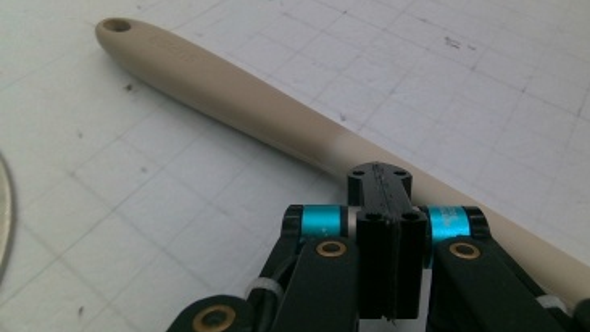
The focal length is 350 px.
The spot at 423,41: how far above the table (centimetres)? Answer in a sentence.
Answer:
Relative to the table, the height of the spot at 423,41 is 0.0 centimeters.
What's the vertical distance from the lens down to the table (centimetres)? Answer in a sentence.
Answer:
The lens's height over the table is 10.5 centimeters.
